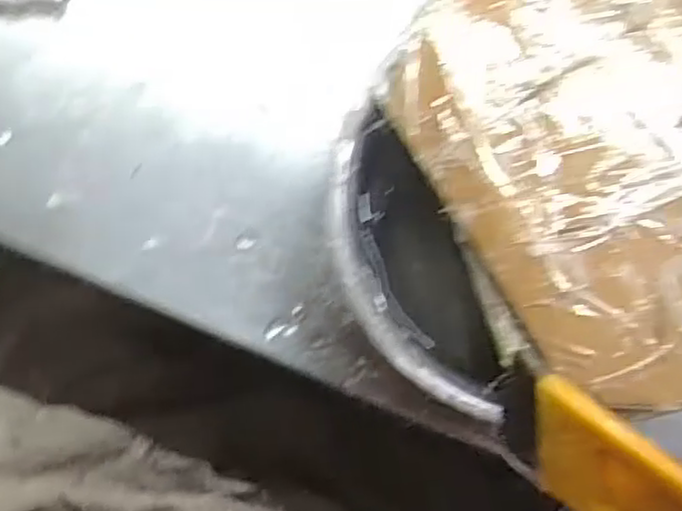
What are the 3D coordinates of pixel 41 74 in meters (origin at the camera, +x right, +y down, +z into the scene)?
(-0.157, -0.095, 0.375)

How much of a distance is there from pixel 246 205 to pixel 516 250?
143mm

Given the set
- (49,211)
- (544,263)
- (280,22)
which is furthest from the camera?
(280,22)

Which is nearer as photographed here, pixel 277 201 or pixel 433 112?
pixel 433 112

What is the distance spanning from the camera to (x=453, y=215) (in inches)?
12.71

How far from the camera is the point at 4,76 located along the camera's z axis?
37.0 centimetres

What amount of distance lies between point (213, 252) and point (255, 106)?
0.084m

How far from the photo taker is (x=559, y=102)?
33.3 cm

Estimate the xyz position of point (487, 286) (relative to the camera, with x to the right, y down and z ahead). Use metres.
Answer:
(0.064, 0.014, 0.320)

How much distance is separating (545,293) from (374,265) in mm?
78

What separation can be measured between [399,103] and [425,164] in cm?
3.0

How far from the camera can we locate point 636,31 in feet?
1.118

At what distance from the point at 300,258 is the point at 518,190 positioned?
116mm

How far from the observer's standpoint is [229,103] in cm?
38.9

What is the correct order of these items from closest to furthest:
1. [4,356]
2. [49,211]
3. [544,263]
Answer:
[544,263], [49,211], [4,356]

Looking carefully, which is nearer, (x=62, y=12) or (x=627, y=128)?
(x=627, y=128)

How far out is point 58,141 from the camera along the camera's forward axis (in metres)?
0.372

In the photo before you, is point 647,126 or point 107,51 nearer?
point 647,126

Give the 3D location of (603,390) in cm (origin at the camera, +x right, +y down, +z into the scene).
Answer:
(11.1, 5.8, 30.8)

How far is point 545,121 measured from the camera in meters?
0.330

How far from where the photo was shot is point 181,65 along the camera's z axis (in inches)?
15.30

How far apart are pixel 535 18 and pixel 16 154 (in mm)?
264

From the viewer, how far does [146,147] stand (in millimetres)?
376
